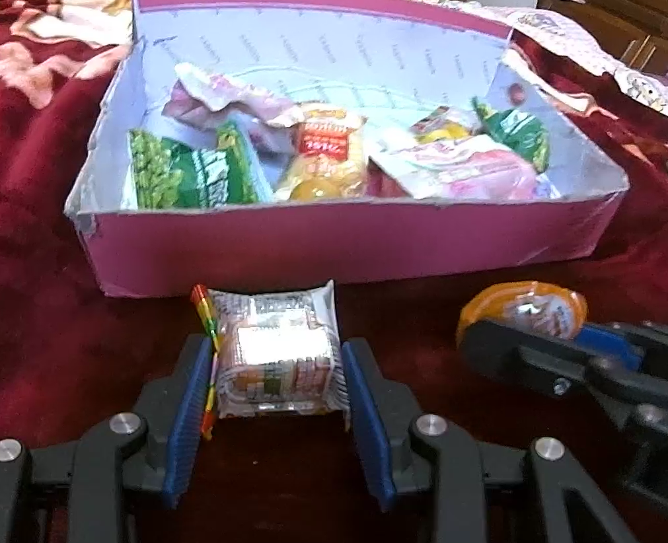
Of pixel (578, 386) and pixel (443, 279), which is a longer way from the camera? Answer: Pixel (443, 279)
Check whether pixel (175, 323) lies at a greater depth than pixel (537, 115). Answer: No
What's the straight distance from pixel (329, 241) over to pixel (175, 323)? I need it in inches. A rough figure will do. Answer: Roughly 3 inches
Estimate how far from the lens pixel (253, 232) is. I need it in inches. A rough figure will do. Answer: Roughly 5 inches
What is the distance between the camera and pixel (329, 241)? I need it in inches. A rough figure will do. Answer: Roughly 6 inches
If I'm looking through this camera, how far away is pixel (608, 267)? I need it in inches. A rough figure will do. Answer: Roughly 8 inches
